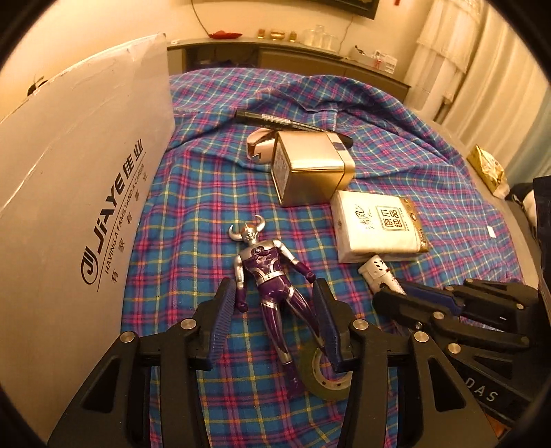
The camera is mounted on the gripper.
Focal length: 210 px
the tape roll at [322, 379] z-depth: 0.10 m
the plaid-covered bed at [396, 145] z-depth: 0.25 m
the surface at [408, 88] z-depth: 1.14 m
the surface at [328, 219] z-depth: 0.17 m
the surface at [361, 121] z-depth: 0.28 m
